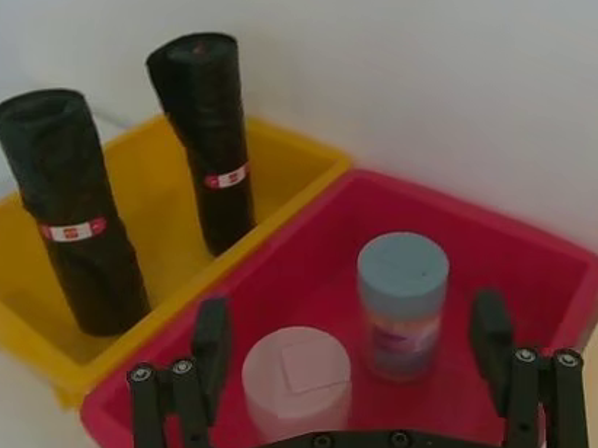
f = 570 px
Tell me how far into the scene the point at x=373, y=275 sits, measured from the camera. Give it in inches. Answer in a sentence.
The depth at the point at x=373, y=275 is 12.1 inches.
What's the range from the camera to the point at x=210, y=278? Give it in inches. Answer in a sentence.
Measured from the camera, the point at x=210, y=278 is 13.0 inches away.
Which lies at a shorter distance from the camera: the point at x=329, y=86 or the point at x=585, y=143? Answer in a sentence.
In this photo, of the point at x=329, y=86 and the point at x=585, y=143, the one closer to the camera is the point at x=585, y=143.
The point at x=492, y=143 closer than 20 inches to the lens? Write 1 for yes and 0 for no.
1
What's the distance to the point at x=473, y=172 from the camera position? Give it in inches. Answer in a sentence.
The point at x=473, y=172 lies at roughly 14.7 inches from the camera.
Where along the depth axis is the point at x=256, y=280, counting from the camera? Give it in inches. Answer in a sentence.
The distance from the camera to the point at x=256, y=280 is 13.5 inches.
